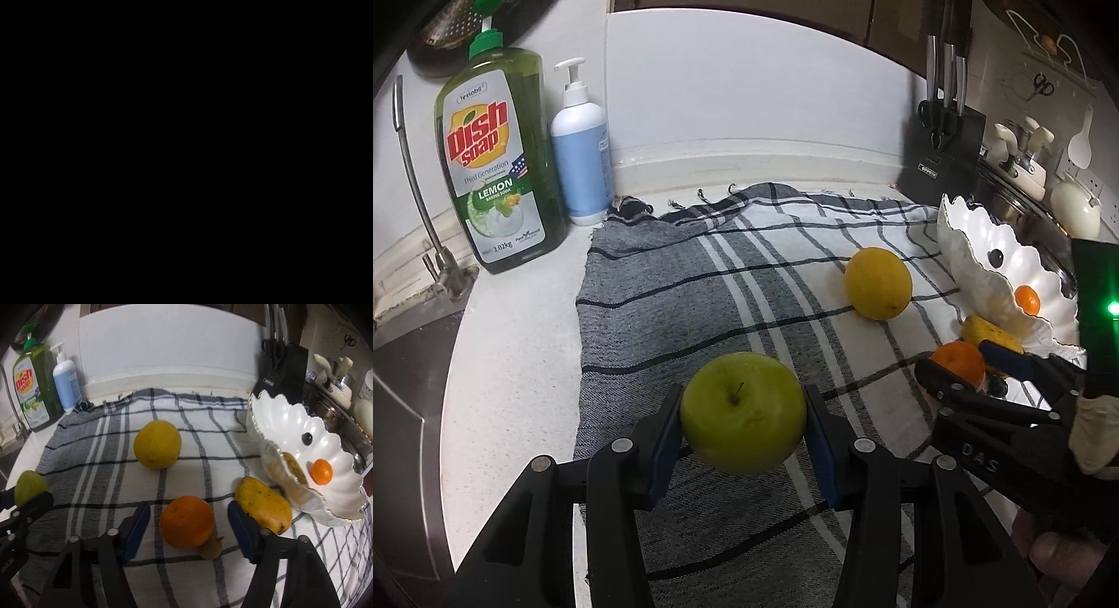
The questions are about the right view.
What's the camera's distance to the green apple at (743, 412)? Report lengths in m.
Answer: About 0.088 m
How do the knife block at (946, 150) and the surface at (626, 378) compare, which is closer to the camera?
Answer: The surface at (626, 378)
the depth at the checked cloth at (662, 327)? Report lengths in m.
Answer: About 0.193 m
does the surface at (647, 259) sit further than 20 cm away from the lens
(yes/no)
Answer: Yes
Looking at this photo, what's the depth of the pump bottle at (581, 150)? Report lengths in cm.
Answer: About 20.9 cm
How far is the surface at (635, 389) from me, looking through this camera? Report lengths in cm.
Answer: About 15.9 cm
